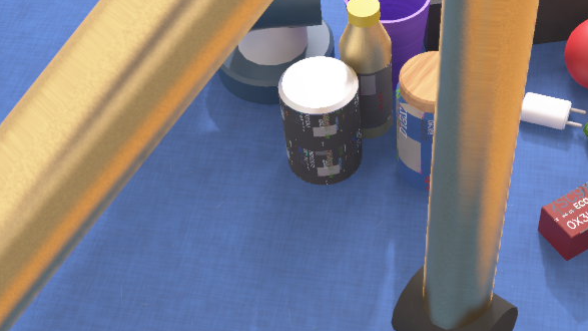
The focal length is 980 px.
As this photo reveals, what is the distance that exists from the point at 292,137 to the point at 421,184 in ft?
0.428

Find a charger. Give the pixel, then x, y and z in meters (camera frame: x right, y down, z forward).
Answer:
[548,111], at (0.253, -0.053, 0.974)

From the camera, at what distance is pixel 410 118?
34.42 inches

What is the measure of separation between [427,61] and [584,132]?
19.4 centimetres

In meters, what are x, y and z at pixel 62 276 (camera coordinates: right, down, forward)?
(-0.216, 0.103, 0.919)

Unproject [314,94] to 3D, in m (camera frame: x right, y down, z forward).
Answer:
(0.018, -0.064, 0.889)

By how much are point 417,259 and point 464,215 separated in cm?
36.9

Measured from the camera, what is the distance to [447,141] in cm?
49.9

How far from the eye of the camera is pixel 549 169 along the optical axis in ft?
3.117

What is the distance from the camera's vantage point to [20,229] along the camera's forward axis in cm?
29.9

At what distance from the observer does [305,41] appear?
1.034 meters

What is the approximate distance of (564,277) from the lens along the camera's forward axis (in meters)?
0.870

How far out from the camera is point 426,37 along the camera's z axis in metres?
1.053

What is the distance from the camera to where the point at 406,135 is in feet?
2.944
